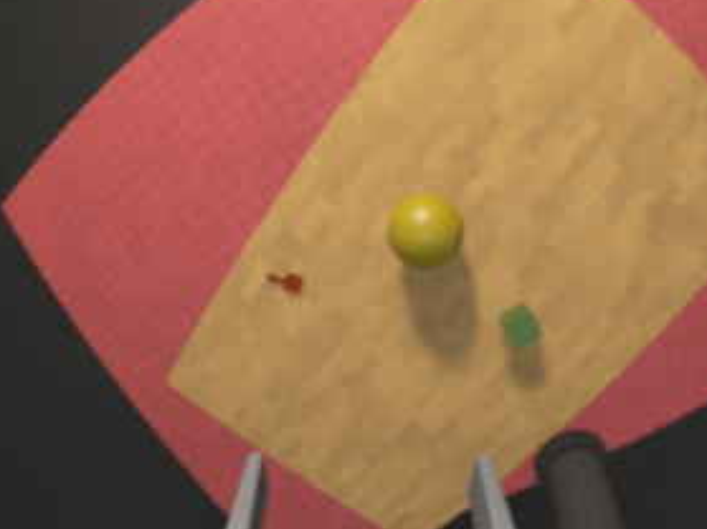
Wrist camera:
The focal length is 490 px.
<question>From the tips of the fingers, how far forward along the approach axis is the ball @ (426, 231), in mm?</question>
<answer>Still 271 mm.</answer>
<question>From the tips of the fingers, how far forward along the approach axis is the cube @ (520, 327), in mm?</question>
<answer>Still 276 mm.</answer>
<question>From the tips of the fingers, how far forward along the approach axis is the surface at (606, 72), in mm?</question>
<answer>Still 337 mm.</answer>
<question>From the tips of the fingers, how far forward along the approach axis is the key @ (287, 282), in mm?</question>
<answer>Still 340 mm.</answer>
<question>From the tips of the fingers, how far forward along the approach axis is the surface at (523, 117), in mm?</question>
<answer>Still 340 mm.</answer>
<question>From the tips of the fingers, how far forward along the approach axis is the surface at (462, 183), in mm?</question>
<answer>Still 336 mm.</answer>
